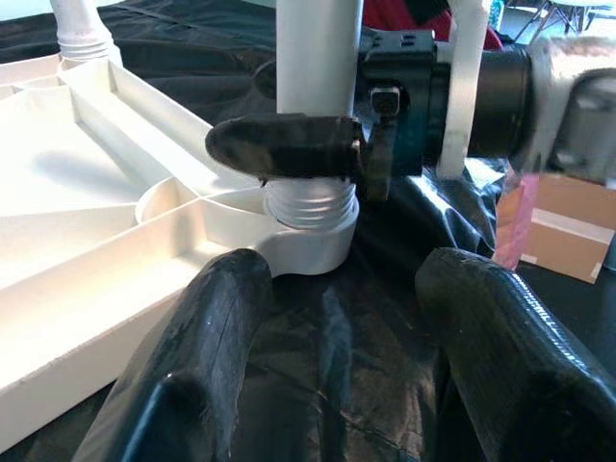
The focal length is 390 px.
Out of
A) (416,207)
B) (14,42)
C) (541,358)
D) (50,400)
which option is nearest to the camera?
(541,358)

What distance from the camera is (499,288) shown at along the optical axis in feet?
0.234

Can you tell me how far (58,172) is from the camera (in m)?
0.255

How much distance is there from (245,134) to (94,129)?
0.613ft

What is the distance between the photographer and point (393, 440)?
0.157 meters

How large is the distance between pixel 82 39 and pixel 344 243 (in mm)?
303

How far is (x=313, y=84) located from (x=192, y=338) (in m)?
0.121

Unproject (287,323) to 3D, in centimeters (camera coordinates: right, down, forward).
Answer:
(-1.2, 4.6, 19.2)

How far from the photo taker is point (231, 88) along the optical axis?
35.6 cm

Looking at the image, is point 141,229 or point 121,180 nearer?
point 141,229

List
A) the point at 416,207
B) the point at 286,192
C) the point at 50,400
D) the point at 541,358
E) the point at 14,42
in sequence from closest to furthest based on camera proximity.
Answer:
the point at 541,358
the point at 50,400
the point at 286,192
the point at 416,207
the point at 14,42

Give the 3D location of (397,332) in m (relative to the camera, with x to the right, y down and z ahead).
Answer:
(0.041, 0.049, 0.189)

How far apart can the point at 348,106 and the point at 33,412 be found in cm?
16.6

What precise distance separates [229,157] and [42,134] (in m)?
0.209

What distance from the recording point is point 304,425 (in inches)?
6.23

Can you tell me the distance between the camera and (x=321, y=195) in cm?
18.4

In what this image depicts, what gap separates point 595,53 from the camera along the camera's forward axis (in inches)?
5.91

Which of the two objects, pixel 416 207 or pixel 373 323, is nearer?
pixel 373 323

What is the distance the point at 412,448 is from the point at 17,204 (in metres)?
0.249

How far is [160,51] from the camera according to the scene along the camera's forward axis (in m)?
0.431

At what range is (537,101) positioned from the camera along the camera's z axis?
15.5 cm

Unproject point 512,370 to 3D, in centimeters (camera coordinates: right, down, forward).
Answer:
(3.3, 2.3, 6.3)

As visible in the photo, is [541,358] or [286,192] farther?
[286,192]
